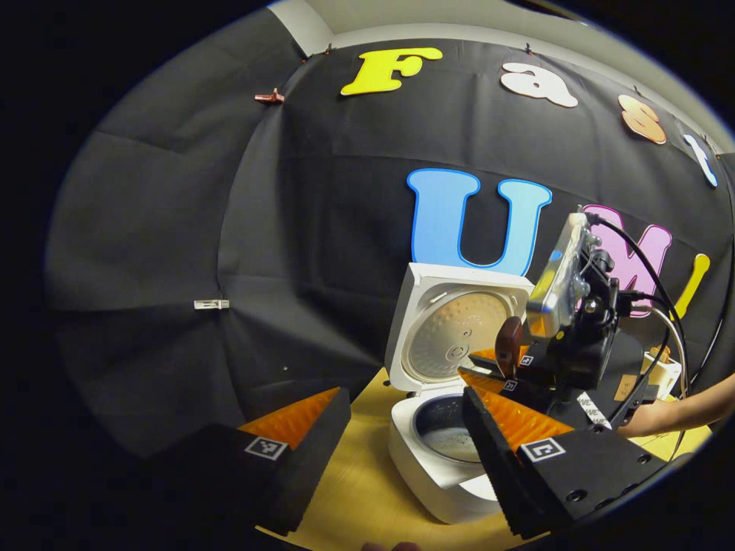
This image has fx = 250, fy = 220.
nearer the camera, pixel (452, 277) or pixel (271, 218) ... Pixel (452, 277)
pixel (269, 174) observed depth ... 62.2 centimetres
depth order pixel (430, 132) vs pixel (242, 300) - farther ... Pixel (242, 300)
